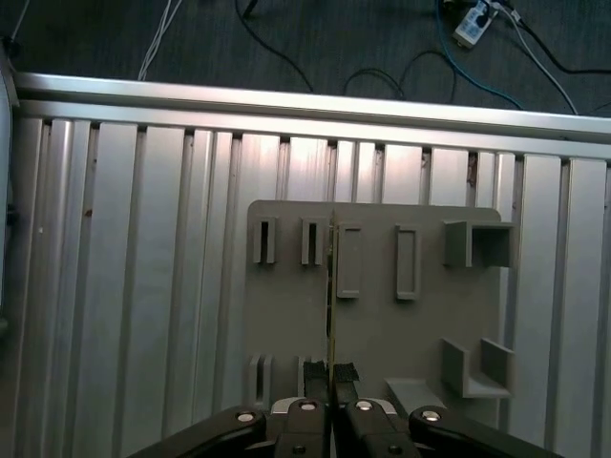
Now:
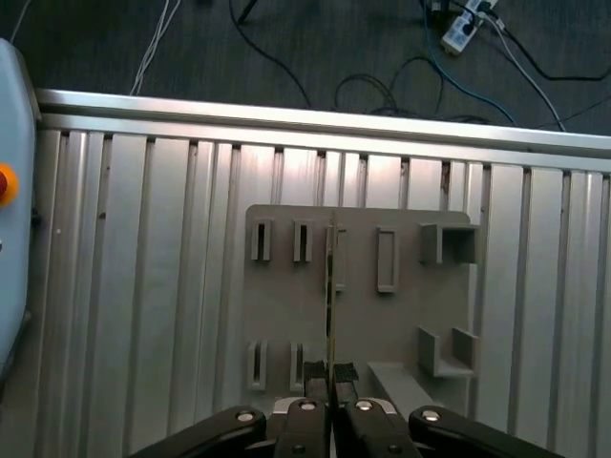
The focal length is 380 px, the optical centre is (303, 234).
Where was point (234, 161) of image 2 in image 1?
[234, 152]
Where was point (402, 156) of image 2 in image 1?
[423, 146]
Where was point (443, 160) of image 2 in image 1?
[470, 150]
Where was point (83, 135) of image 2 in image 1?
[67, 123]
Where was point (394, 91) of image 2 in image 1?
[405, 86]
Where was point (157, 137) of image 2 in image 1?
[148, 126]
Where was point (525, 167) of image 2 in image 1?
[563, 158]
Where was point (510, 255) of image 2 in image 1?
[546, 257]
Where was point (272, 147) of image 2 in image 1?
[277, 136]
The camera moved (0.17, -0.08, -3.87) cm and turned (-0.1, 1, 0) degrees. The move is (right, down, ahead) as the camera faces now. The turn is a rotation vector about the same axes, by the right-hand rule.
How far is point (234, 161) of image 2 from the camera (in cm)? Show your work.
Same point in image 1: (234, 152)
Lens distortion: small
Corrected for the turn = (234, 152) rotated by (0.1, -1, 0) degrees = (227, 151)
Disparity in y = 151 - 161 = -10 px
Pixels from centre = 151 - 234 = -83 px
Depth = (focal length · move down - pixels from centre · move ahead) / disparity = (380 · (-0.08) - (-83) · (-3.87)) / (-10) = (-30.4 - 321.21) / (-10) = -351.61 / (-10) = 35.2 cm
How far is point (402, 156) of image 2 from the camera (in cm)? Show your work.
Same point in image 1: (423, 146)
Lens distortion: small
Corrected for the turn = (423, 146) rotated by (0.1, -1, 0) degrees = (416, 146)
Disparity in x = 416 - 402 = 14 px
Pixels from centre = 416 - 303 = 113 px
Depth = (focal length · move right - pixels from centre · move ahead) / disparity = (380 · 0.17 - 113 · (-3.87)) / 14 = (64.6 - (-437.31)) / 14 = 501.91 / 14 = 35.9 cm
